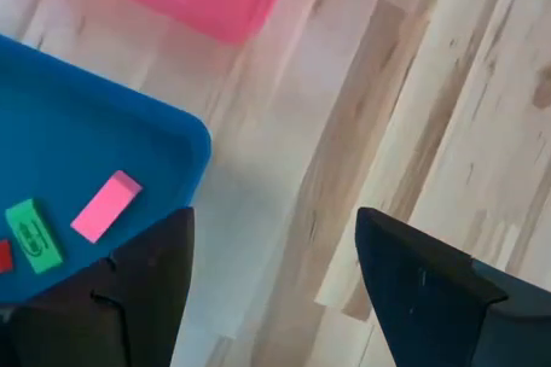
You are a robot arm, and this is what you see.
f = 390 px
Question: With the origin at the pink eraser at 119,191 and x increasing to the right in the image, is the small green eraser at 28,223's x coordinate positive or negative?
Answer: negative

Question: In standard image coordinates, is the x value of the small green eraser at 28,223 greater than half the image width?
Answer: no

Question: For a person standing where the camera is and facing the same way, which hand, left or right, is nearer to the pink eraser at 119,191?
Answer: left

